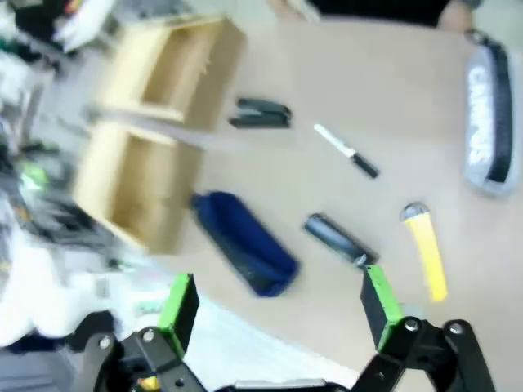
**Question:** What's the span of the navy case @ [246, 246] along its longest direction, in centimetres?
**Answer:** 21.9

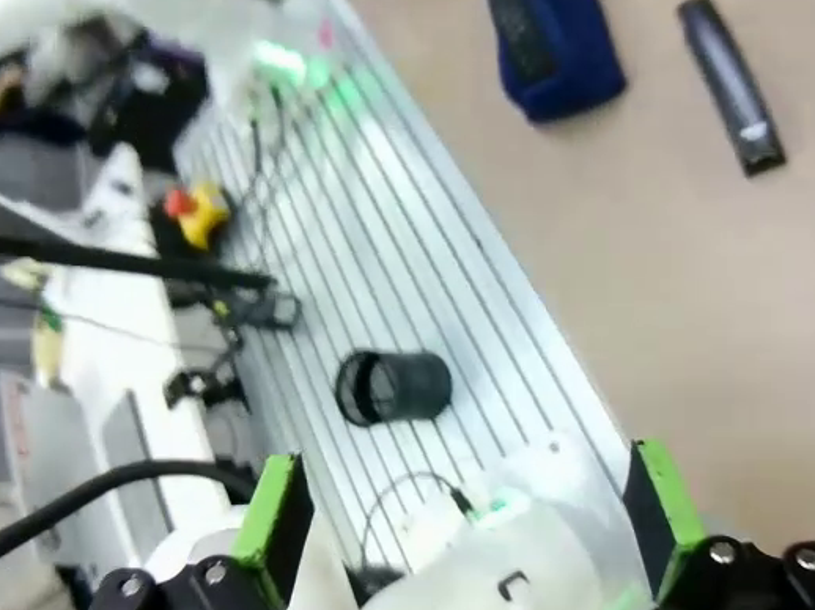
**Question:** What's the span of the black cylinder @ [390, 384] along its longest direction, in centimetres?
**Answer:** 12.4

